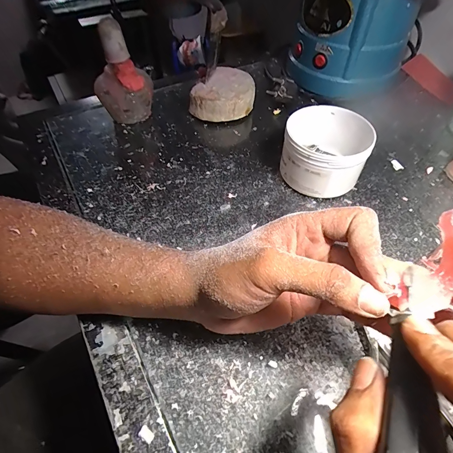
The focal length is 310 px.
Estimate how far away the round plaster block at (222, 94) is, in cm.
44.5
